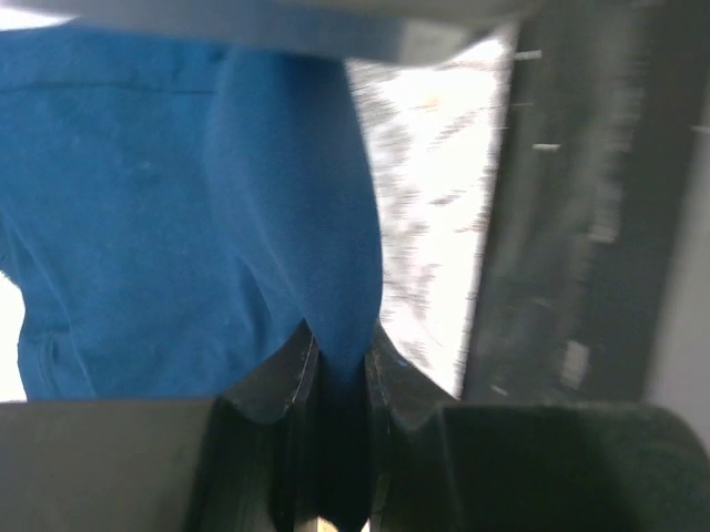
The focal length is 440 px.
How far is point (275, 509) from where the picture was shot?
61mm

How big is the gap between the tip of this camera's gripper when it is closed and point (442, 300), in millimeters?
115

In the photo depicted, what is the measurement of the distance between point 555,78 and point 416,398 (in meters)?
0.233

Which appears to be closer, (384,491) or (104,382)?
(384,491)

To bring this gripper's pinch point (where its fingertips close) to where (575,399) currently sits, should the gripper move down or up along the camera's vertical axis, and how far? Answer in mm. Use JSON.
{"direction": "down", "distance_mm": 62}

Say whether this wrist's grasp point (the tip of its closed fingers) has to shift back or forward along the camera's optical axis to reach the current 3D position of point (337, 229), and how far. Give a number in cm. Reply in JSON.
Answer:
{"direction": "back", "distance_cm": 3.9}

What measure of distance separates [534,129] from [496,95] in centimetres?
2.9

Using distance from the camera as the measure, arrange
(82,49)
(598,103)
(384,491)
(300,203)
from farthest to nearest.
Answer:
1. (598,103)
2. (82,49)
3. (300,203)
4. (384,491)

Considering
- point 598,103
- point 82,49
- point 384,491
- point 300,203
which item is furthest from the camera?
point 598,103

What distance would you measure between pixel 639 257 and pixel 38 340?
341mm

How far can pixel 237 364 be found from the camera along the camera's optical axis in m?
0.219

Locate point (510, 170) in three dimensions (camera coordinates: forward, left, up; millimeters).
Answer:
(245, -93, 57)

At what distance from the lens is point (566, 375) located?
26.4 centimetres

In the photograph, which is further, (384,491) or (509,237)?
(509,237)

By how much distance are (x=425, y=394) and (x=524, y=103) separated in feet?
0.707

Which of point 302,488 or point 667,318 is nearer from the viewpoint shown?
point 302,488

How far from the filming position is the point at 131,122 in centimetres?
21.2

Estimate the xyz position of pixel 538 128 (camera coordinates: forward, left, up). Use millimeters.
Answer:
(243, -108, 80)

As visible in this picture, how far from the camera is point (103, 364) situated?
0.722ft

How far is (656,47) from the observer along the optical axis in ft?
0.789

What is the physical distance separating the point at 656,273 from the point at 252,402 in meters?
0.276

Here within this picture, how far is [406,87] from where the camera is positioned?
232 millimetres

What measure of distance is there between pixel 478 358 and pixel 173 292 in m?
0.175

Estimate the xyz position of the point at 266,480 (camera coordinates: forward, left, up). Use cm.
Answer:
(5.5, 1.0, -2.7)

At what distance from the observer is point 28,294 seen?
0.225 metres

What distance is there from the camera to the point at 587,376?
0.870 feet

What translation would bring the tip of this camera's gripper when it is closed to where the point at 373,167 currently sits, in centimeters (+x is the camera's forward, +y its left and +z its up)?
(8.5, -1.6, 7.3)
